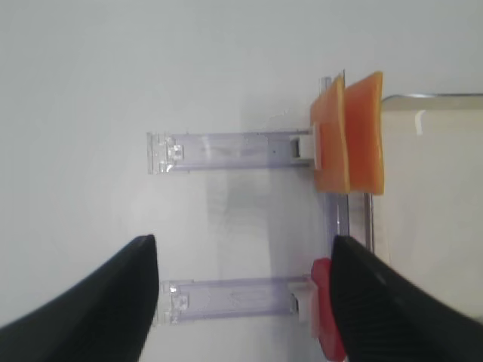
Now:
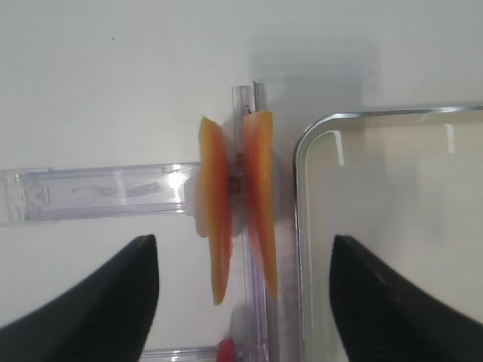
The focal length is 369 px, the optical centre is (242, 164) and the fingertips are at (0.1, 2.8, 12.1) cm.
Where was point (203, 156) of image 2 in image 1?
[337, 102]
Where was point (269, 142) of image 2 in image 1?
[379, 92]
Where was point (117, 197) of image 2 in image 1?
[232, 156]
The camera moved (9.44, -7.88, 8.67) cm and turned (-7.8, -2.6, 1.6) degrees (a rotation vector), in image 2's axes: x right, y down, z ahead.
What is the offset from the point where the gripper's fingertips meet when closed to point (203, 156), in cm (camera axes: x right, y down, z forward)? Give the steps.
Same point in image 1: (337, 102)
Lens distortion: small
Corrected for the turn = (337, 102) rotated by (7.8, 2.6, -1.6) degrees = (356, 45)
Disparity in x = 356 - 203 = 153 px
Pixels from centre = 356 - 242 = 114 px
Depth = (focal length * move right - pixels from centre * move ahead) / disparity = (369 * 9.44 - 114 * 8.67) / 153 = (3483.36 - 988.38) / 153 = 2494.98 / 153 = 16.3 cm
Right of the camera = (x - centre x) * depth / focal length = (203 - 242) * 16.3 / 369 = -1.7 cm
Down from the camera = (y - centre y) * depth / focal length = (156 - 164) * 16.3 / 369 = -0.4 cm
From the fingertips = (right, down, depth) - fingertips = (-1.7, -0.4, 16.3) - (0.1, 2.8, 12.1) = (-1.8, -3.2, 4.2) cm
If I closed now, would that point be between the fingertips? no
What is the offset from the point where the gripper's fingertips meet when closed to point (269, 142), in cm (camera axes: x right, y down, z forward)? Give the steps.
Same point in image 1: (379, 92)
Lens distortion: small
Corrected for the turn = (379, 92) rotated by (7.8, 2.6, -1.6) degrees = (401, 32)
Disparity in x = 401 - 269 = 132 px
Pixels from centre = 401 - 242 = 159 px
Depth = (focal length * move right - pixels from centre * move ahead) / disparity = (369 * 9.44 - 159 * 8.67) / 132 = (3483.36 - 1378.53) / 132 = 2104.83 / 132 = 15.9 cm
Right of the camera = (x - centre x) * depth / focal length = (269 - 242) * 15.9 / 369 = 1.2 cm
Down from the camera = (y - centre y) * depth / focal length = (142 - 164) * 15.9 / 369 = -0.9 cm
From the fingertips = (right, down, depth) - fingertips = (1.2, -0.9, 15.9) - (0.1, 2.8, 12.1) = (1.1, -3.7, 3.8) cm
If I closed now, would that point be between the fingertips? no
